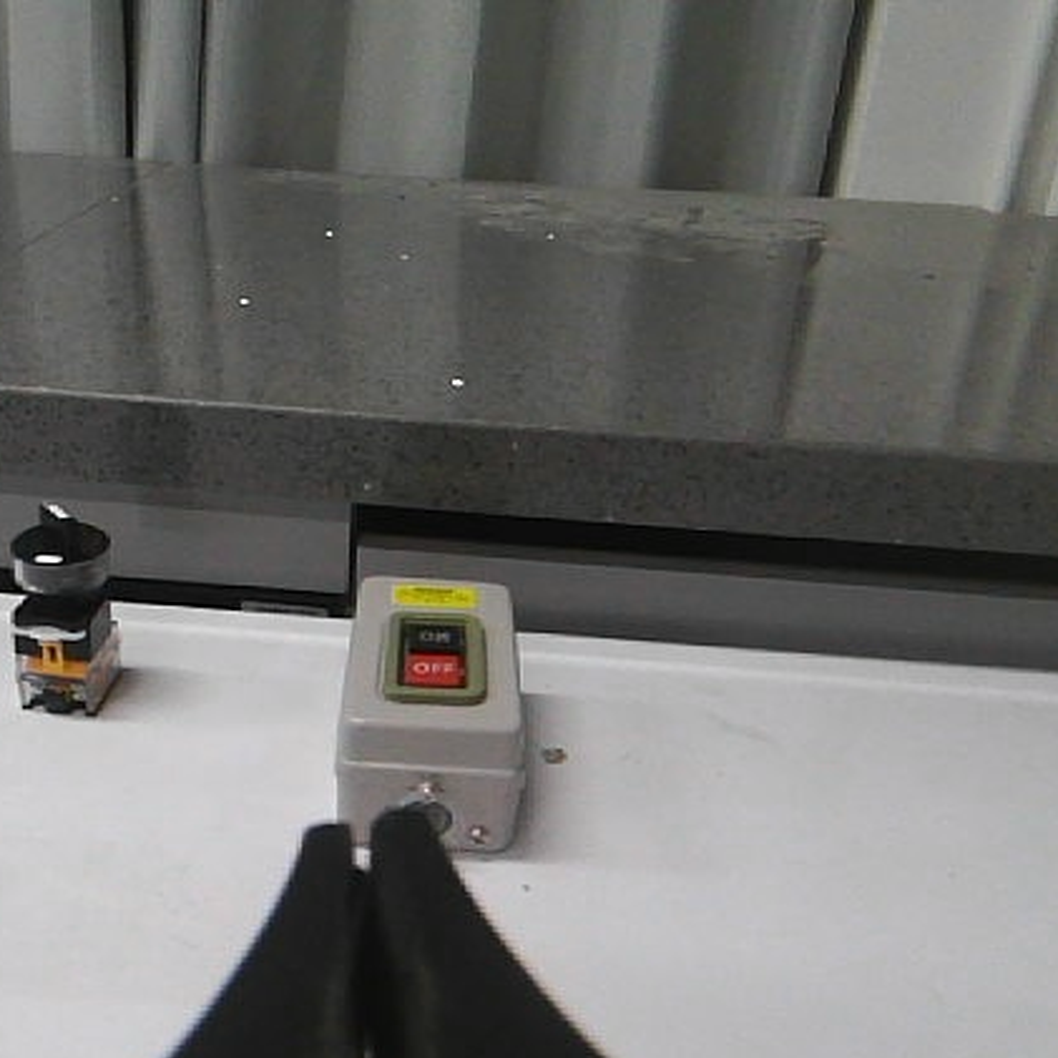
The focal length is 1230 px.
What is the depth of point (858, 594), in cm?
51.9
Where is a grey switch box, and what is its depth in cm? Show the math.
Position in the image: (433, 727)
Edge pixels: (340, 714), (521, 714)
Size in pixels = 521 - 340 = 181 px
True size ≈ 5.6 cm
Depth = focal length * true size / size in pixels = 1230 * 5.6 / 181 = 38.1 cm
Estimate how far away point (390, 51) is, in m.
1.073
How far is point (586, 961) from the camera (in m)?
0.360
